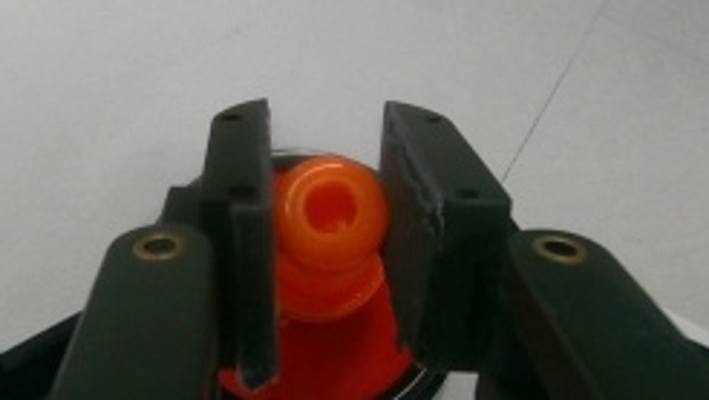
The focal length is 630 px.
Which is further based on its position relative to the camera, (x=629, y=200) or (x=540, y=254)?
(x=629, y=200)

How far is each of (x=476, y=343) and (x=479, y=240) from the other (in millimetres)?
15

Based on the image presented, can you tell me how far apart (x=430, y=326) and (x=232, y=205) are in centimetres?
3.2

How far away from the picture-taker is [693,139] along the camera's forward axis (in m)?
0.190

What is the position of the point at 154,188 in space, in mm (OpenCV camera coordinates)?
(-49, -3, 149)

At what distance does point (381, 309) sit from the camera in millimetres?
130

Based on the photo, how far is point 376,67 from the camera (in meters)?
0.182

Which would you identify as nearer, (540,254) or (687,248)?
(540,254)

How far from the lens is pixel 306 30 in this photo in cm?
18.6

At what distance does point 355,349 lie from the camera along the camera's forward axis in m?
0.125

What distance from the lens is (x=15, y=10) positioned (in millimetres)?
169

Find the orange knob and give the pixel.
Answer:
(330, 214)

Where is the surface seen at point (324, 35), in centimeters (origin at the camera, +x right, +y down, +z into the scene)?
(-0.9, -4.8, 18.5)

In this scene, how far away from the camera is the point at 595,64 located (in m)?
0.199

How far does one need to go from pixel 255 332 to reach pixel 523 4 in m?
0.164

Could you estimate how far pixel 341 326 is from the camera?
0.417ft

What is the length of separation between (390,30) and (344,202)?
4.11 inches

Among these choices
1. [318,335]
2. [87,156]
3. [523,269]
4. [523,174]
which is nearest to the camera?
[523,269]
